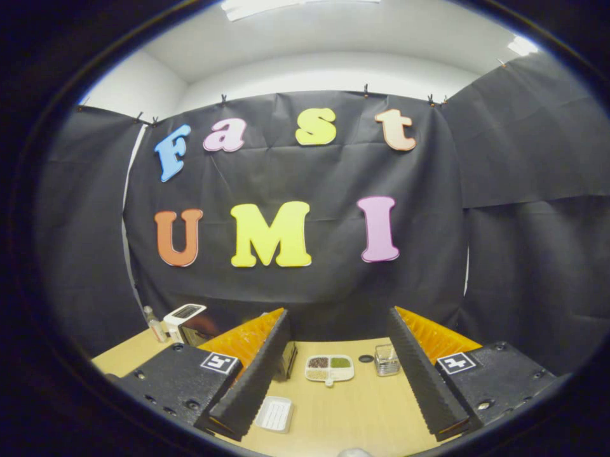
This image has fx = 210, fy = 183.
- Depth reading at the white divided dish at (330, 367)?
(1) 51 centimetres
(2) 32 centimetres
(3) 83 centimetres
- 1
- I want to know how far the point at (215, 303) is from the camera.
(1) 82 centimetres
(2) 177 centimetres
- 1
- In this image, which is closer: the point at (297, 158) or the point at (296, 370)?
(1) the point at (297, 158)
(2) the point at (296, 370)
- 2
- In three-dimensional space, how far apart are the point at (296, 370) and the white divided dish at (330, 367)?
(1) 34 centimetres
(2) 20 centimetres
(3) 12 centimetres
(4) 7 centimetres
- 3
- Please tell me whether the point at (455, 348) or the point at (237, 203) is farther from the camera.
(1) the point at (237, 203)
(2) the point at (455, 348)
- 1
